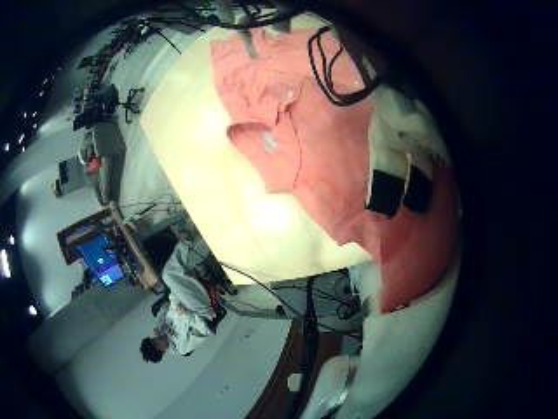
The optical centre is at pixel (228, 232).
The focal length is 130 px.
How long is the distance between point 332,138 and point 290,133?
6.5cm

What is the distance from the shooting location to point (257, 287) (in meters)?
1.48

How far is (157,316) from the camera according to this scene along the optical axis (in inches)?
42.50

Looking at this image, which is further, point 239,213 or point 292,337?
point 292,337

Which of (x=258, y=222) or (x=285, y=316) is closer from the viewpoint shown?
(x=258, y=222)

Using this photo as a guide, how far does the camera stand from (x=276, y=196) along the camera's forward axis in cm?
25.6

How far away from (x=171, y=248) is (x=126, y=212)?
2.44m

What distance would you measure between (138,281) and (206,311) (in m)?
1.24

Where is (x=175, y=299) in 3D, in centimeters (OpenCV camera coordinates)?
(-47.3, 60.1, 103.7)

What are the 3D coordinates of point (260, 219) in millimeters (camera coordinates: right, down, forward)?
(75, -31, 297)

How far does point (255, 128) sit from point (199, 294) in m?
1.12

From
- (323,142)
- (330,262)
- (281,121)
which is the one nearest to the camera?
(323,142)

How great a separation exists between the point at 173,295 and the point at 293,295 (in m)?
1.03

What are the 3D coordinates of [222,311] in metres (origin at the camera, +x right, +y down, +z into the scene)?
(-0.065, 0.859, 1.276)

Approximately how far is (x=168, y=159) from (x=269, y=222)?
37.1cm

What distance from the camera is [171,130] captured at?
312 mm

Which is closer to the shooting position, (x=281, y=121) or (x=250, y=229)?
(x=281, y=121)

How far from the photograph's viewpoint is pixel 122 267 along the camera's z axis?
4.827 feet

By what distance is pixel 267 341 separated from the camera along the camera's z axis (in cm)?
116.9

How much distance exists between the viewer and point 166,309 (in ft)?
3.77

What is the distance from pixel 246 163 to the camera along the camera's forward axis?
0.26m

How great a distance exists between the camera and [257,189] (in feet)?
0.89

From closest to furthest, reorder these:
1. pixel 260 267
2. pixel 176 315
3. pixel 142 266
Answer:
pixel 260 267 → pixel 142 266 → pixel 176 315
